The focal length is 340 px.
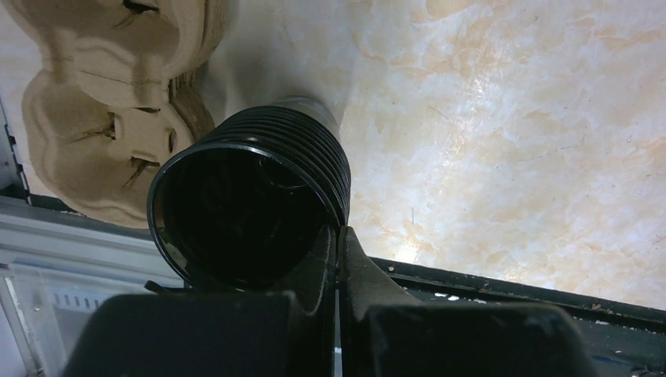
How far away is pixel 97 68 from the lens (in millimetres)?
188

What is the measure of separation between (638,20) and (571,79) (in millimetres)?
53

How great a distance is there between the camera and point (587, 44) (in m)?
0.250

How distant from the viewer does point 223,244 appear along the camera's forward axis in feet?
0.591

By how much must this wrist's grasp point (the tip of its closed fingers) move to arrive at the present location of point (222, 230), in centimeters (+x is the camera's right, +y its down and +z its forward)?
(-6.3, 0.3, 3.4)

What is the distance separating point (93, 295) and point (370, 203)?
33.8 centimetres

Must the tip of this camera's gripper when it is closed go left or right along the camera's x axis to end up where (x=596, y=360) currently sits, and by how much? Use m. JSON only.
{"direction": "right", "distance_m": 0.023}

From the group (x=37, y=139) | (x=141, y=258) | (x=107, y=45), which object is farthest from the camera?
(x=141, y=258)

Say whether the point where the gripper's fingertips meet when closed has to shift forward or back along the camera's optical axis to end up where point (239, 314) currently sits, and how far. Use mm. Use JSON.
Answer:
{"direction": "back", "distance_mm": 117}

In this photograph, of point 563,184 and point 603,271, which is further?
point 603,271

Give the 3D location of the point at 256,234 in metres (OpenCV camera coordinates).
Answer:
(-0.047, 0.026, 0.193)

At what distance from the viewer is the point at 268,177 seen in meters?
0.219

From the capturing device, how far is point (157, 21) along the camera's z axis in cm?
20.4

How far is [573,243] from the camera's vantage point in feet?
1.133

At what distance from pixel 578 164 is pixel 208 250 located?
12.31 inches

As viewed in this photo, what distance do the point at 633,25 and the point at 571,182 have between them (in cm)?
13.1

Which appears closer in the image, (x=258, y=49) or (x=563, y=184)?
(x=258, y=49)

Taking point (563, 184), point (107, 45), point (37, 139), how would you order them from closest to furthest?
1. point (107, 45)
2. point (37, 139)
3. point (563, 184)

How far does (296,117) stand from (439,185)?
186mm

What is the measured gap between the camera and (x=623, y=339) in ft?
1.370

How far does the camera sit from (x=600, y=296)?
383 mm

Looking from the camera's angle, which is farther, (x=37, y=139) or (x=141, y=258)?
(x=141, y=258)

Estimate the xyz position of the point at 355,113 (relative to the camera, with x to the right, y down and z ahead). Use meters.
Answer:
(0.014, -0.062, 0.280)

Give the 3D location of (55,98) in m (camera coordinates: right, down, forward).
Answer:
(-0.173, -0.055, 0.205)

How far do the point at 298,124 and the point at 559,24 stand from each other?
21.6cm

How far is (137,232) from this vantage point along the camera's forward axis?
34.6cm

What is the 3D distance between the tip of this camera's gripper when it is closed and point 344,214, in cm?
0.9
